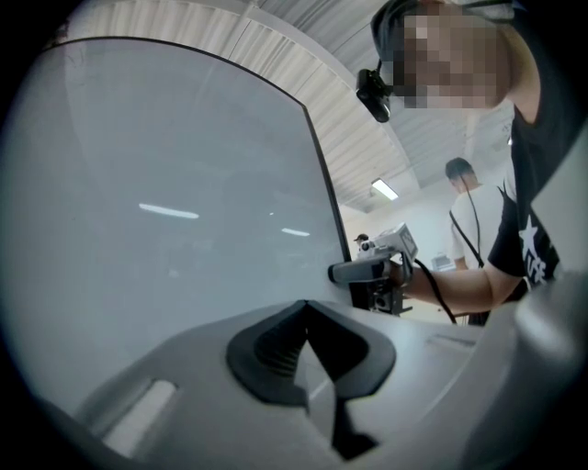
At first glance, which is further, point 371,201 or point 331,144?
point 371,201

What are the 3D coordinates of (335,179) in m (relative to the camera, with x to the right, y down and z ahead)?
(0.724, -0.978, 2.369)

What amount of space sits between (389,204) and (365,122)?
8.110ft

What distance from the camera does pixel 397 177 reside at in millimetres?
2299

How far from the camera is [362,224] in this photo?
360.4cm

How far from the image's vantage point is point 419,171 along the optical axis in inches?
84.21

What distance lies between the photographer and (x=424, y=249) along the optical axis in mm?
2370

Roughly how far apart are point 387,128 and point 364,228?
2702mm

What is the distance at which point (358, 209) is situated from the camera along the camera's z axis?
3.349 m

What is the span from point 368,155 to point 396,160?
1.914ft

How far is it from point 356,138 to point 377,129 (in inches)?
11.77

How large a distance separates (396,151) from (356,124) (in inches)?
37.20

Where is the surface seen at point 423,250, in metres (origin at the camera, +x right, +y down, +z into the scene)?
(2.776, 0.368, 2.398)

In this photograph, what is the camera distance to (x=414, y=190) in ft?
8.794

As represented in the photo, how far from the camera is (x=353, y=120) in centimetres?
128.1

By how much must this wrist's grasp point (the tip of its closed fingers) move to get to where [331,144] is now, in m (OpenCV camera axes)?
(0.458, -1.225, 1.509)

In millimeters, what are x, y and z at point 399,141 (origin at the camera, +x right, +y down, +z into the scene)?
(1330, -1181, 1349)

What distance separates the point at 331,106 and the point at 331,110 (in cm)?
4.3

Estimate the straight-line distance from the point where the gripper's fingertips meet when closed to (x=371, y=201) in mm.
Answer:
3749

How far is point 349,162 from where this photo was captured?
197.2 cm

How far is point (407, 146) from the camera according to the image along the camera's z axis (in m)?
1.594

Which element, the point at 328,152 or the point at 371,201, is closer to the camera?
the point at 328,152
